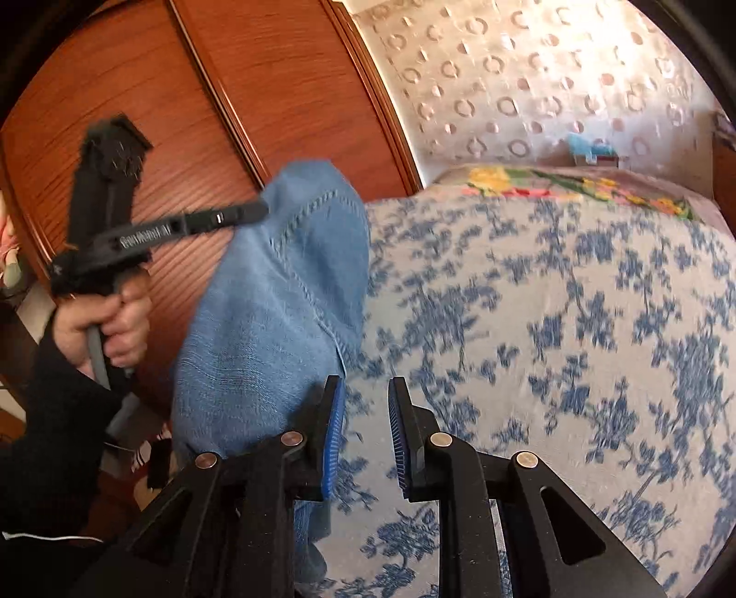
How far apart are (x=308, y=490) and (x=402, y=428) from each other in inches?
1.41

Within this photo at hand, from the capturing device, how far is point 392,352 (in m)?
0.261

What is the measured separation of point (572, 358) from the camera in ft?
0.583

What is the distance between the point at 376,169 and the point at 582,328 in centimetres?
117.1

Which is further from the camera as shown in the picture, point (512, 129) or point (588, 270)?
point (512, 129)

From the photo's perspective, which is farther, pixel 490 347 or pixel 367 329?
pixel 367 329

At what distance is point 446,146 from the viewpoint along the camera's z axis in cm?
191.1

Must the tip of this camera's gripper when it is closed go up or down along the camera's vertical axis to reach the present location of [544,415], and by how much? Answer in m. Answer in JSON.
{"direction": "down", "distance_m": 0.032}

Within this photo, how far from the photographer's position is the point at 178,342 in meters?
0.714

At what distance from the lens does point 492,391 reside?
0.628 ft

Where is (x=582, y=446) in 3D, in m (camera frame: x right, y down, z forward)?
(0.141, 0.085, 0.130)

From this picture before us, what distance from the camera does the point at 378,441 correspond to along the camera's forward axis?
0.199 m

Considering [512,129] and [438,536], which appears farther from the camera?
[512,129]

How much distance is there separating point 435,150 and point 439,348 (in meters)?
2.283

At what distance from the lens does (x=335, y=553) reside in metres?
0.141

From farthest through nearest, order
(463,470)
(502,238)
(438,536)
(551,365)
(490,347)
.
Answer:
(502,238)
(490,347)
(551,365)
(438,536)
(463,470)

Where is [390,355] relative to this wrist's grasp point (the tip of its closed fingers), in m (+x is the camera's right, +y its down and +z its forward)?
(0.022, 0.000, 0.129)

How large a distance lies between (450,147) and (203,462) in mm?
2398

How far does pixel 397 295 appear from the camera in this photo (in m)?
0.319

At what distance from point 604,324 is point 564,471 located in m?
0.132

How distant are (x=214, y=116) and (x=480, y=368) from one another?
0.969 meters

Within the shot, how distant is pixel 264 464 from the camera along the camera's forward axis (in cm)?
6.6

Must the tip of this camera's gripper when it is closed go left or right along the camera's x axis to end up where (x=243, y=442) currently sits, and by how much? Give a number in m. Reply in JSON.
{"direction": "left", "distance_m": 0.057}

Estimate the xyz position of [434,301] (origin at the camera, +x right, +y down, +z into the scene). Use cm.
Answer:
(7.1, -1.5, 28.8)

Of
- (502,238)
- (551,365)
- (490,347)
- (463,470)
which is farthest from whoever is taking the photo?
(502,238)

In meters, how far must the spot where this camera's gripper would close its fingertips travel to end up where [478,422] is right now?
0.100

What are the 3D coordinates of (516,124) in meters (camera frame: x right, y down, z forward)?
(1.047, -1.322, 1.442)
